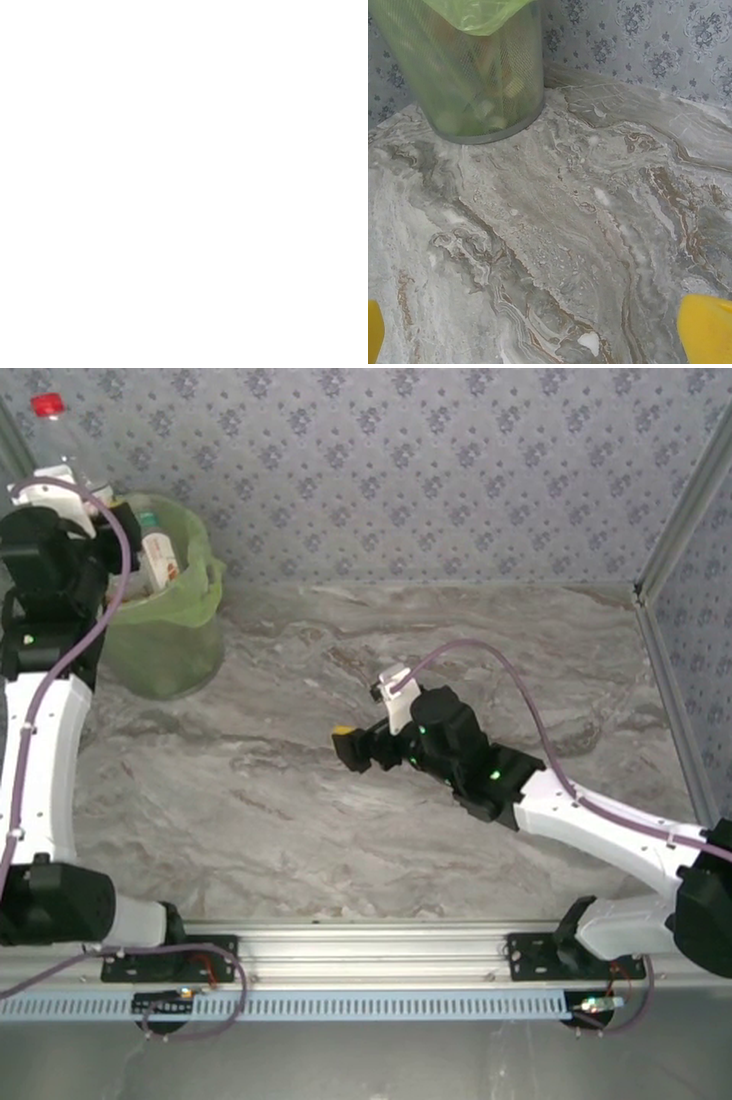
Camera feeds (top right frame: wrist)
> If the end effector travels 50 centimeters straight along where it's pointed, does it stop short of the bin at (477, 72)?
no
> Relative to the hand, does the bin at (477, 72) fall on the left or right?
left
